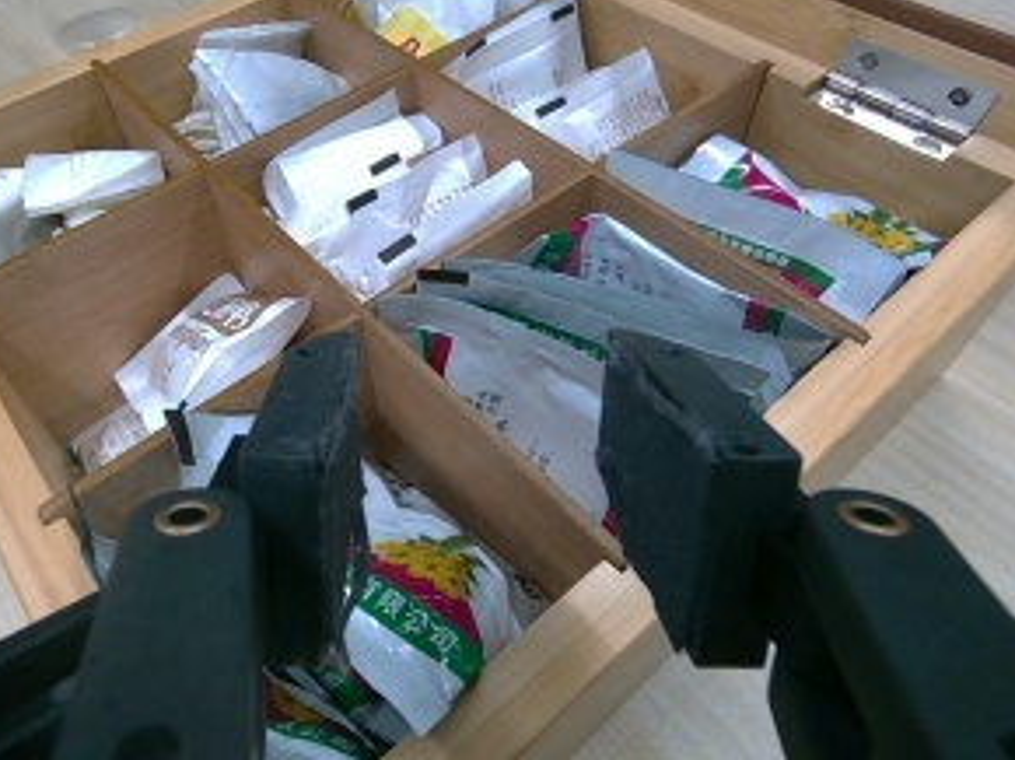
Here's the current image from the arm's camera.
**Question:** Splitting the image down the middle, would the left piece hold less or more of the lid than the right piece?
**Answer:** Less

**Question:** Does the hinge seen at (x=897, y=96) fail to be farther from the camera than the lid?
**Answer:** Yes

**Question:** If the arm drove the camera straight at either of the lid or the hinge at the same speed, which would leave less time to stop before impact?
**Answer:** The hinge

